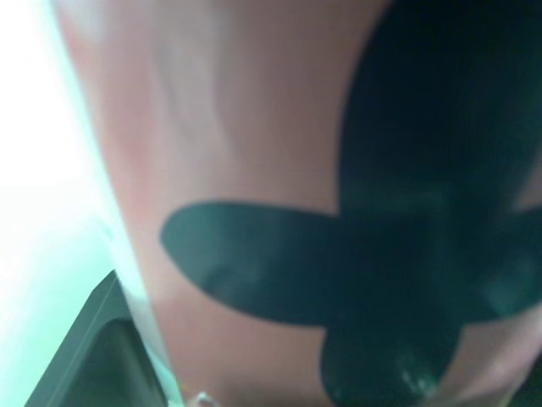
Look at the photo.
> Depth reading at point (394, 304)? Tell me briefly.
Around 6.6 cm.
> Need depth of point (345, 60) from the camera. Tell me briefly.
Approximately 5.2 cm.
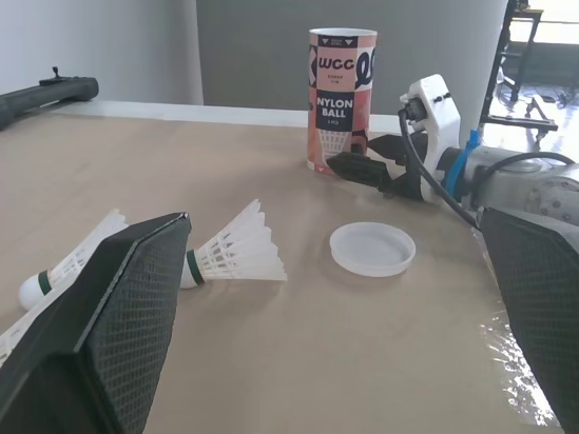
> Depth reading at point (374, 156)? Tell me briefly.
Around 49.1 cm.
> Need depth of point (420, 314) from the camera. Tell me briefly.
Approximately 26.9 cm.
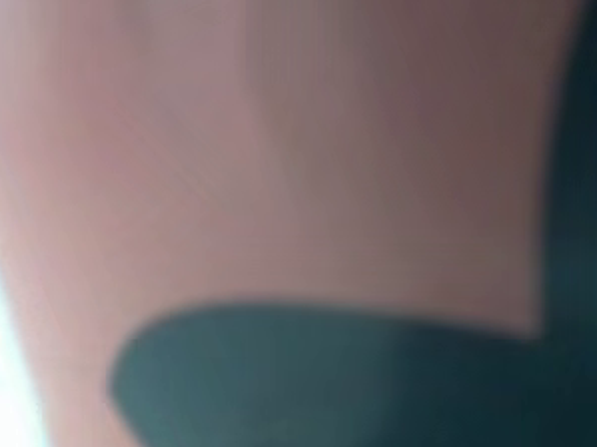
> Depth reading at point (24, 302)? Tell me briefly.
Around 6.9 cm.
> Need depth of point (88, 252) from the camera. Tell me briefly.
Approximately 6.5 cm.
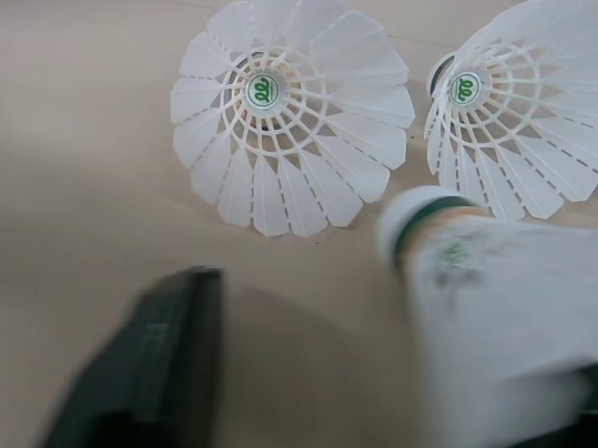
> Depth reading at point (554, 204)? Tell me briefly.
Around 14.0 cm.
> Need depth of point (566, 67) from the camera. Tell me briefly.
Approximately 14.1 cm.
